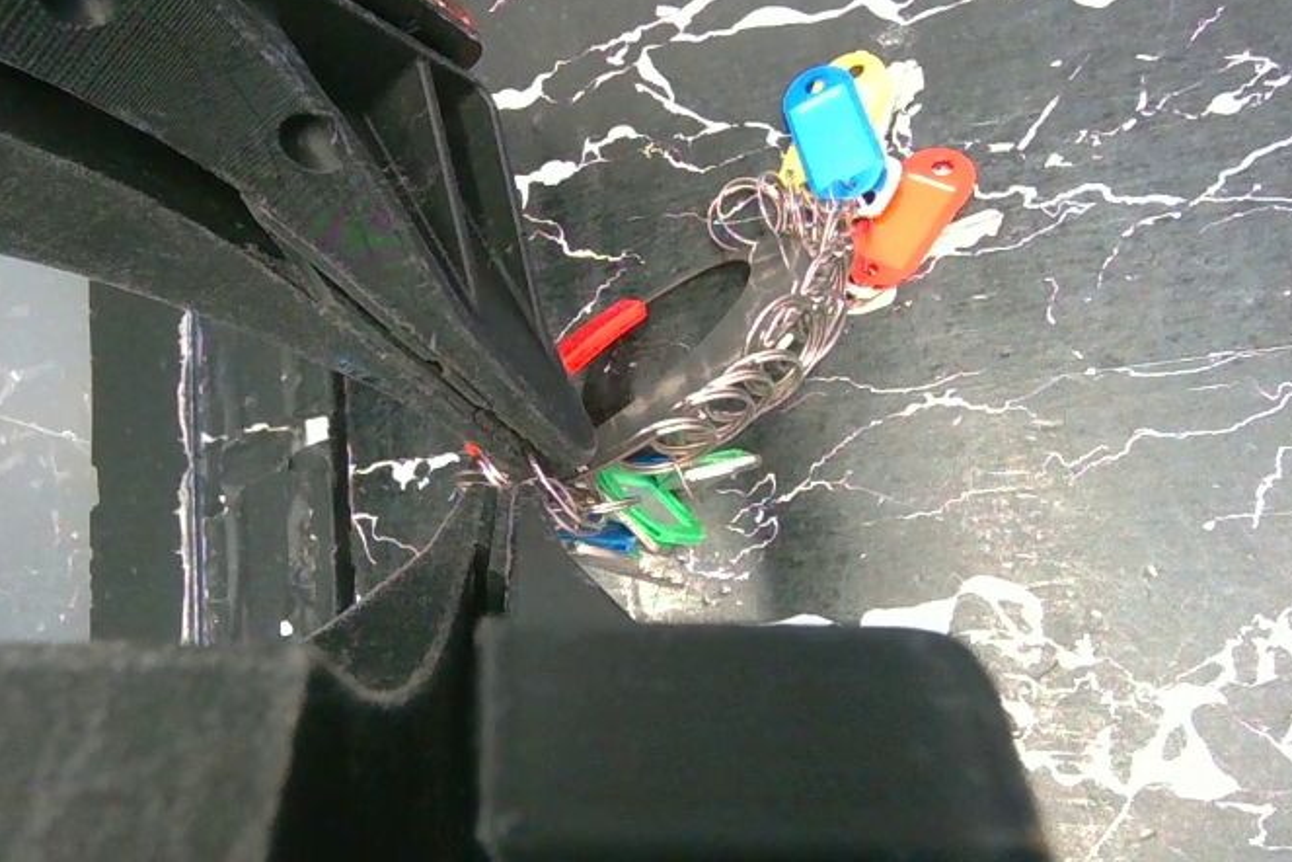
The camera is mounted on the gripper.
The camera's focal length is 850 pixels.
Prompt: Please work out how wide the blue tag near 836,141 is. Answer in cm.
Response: about 2.1 cm

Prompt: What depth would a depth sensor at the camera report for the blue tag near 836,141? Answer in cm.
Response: about 25.1 cm

